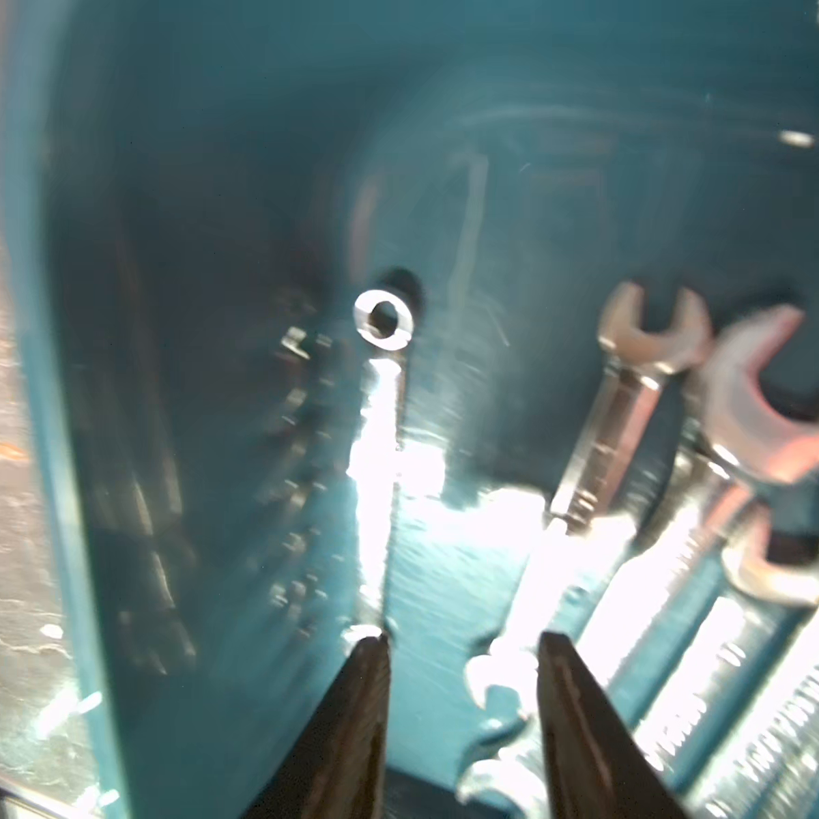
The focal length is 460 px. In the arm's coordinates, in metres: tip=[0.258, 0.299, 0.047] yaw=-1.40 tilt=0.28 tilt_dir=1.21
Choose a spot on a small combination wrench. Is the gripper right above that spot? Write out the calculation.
Small combination wrench: at (644, 356)
Where the gripper would land: (491, 556)
Gap right in the picture ≈ 0.033 m
Gap up in the picture ≈ 0.055 m
Picture right, in the arm's axes = (cos(yaw), sin(yaw)) = (cos(-1.40), sin(-1.40)) = (0.170, -0.985)
Picture up, in the arm's axes = (-sin(yaw), cos(yaw)) = (0.985, 0.170)
Move = gap right × picture right + gap up × picture up = 0.033 × (0.170, -0.985) + 0.055 × (0.985, 0.170) = (0.060, -0.023) m
New position = tip + move = (0.258, 0.299) + (0.060, -0.023) = (0.318, 0.276) m
Length of the move = √(0.060² + (-0.023)²) = 0.064 m
Lined up (within 0.02 m)? 0.064 ≥ 0.02, so no
